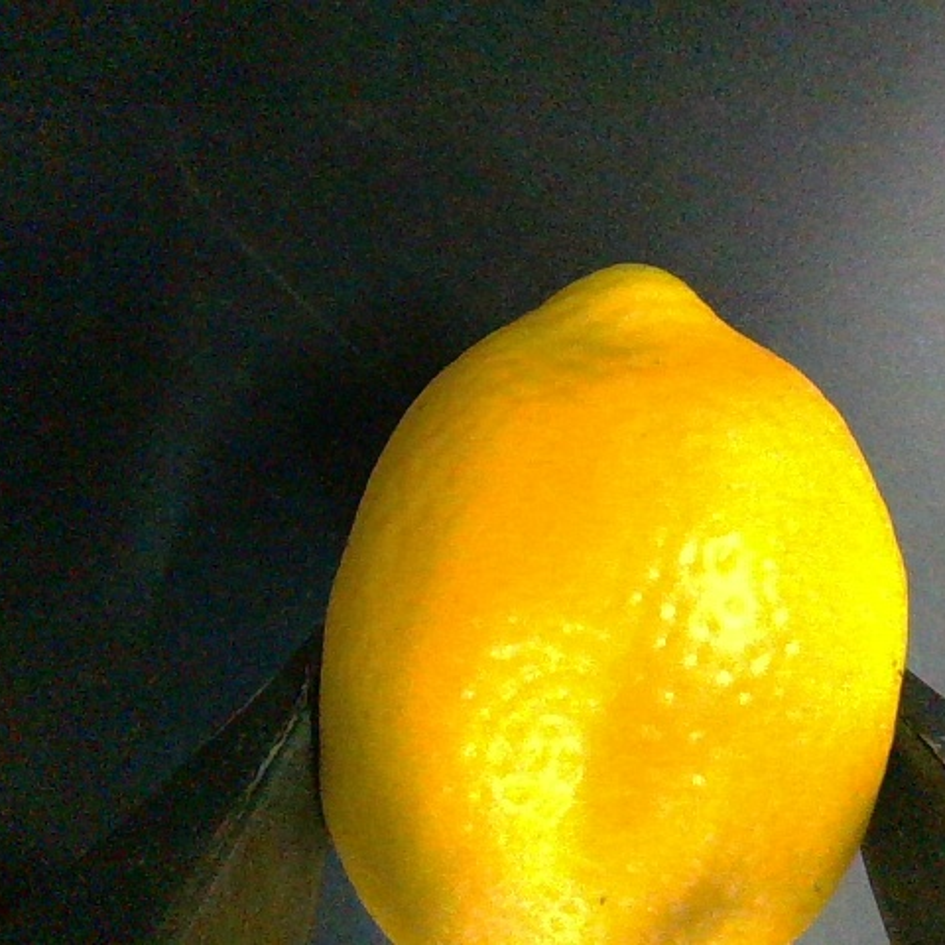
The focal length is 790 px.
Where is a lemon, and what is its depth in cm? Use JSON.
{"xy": [613, 632], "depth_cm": 6.4}
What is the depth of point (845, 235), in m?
0.130
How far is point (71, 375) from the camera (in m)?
0.140
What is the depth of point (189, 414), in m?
0.139
